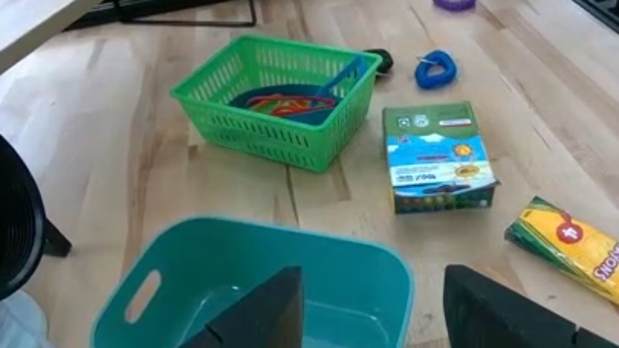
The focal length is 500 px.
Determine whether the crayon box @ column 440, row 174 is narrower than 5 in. Yes
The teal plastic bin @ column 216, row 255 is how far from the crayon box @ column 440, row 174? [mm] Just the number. 163
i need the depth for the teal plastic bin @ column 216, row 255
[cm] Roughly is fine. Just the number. 31
